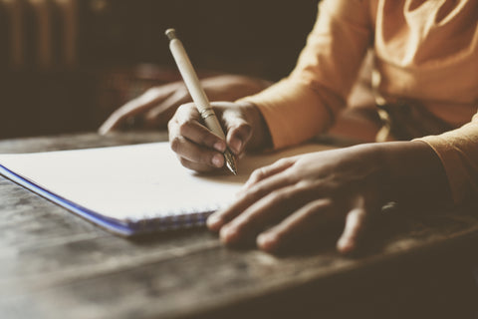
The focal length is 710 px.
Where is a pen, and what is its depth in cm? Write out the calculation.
Location: (197, 93)
Edges: (167, 29), (236, 173)
Span in pixels = sqrt((236 - 167)^2 + (173 - 29)^2) = 160 px
True span ≈ 13.2 cm
Depth = focal length * true span / span in pixels = 710 * 13.2 / 160 = 58.6 cm
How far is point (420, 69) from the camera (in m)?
0.662
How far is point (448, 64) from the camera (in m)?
0.645
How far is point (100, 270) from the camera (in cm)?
39.1
